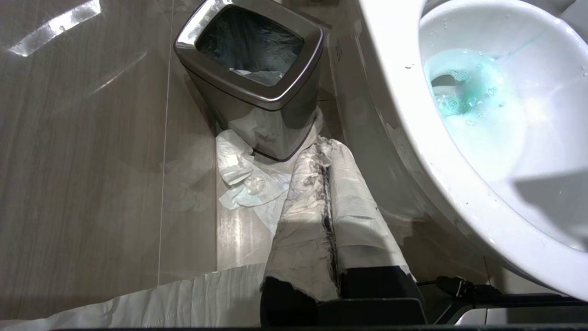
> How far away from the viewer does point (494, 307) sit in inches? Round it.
17
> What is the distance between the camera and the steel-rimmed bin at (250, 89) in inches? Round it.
19
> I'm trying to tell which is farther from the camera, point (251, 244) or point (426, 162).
point (251, 244)
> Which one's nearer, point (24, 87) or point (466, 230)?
point (24, 87)
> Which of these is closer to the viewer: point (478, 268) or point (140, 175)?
point (140, 175)
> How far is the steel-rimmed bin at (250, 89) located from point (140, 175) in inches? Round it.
8
